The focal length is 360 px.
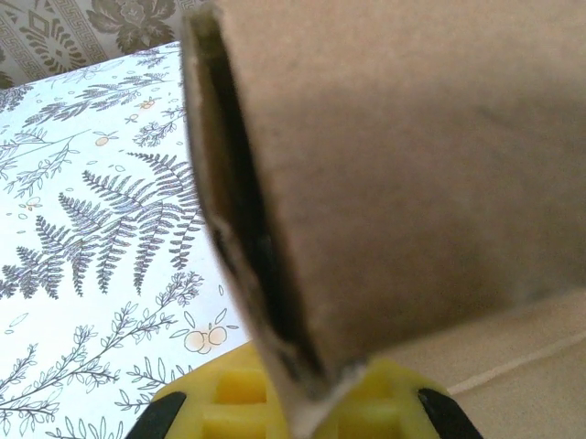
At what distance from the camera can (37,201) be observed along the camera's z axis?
21.6 cm

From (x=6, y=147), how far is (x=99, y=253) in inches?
5.22

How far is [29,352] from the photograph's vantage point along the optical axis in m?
0.163

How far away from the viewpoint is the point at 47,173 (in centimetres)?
22.9

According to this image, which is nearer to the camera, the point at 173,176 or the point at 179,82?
the point at 173,176

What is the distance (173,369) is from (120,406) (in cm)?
2.5

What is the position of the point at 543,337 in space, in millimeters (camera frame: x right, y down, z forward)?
(105, 50, 150)

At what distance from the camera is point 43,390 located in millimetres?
153

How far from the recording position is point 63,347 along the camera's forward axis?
163 mm

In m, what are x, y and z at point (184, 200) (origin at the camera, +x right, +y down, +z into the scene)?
(-0.064, -0.011, 0.204)

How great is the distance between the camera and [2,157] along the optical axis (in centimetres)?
24.3

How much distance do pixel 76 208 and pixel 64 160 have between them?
0.153ft

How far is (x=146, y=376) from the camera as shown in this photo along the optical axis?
0.498ft

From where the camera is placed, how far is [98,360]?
0.158 m

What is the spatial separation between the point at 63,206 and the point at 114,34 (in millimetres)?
174

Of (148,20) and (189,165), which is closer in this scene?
(189,165)

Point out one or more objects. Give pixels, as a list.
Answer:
- paper box [412,165]

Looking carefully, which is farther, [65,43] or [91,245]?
[65,43]
